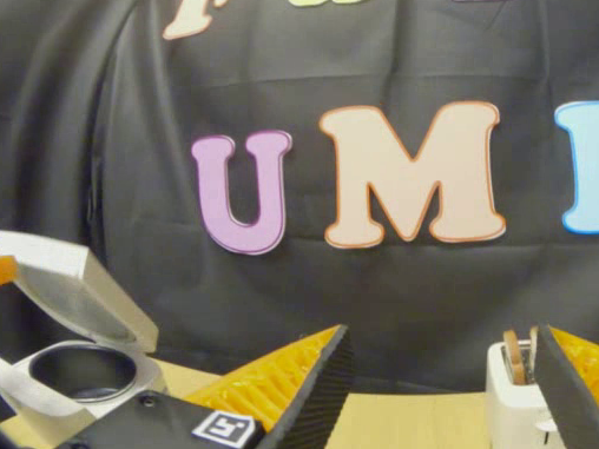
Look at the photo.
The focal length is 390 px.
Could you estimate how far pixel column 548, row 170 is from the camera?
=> 65.2 cm.
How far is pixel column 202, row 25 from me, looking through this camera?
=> 90.4 cm.
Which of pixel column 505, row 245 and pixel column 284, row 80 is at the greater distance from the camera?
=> Pixel column 284, row 80.
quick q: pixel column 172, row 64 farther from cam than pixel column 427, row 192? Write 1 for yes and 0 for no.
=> 1
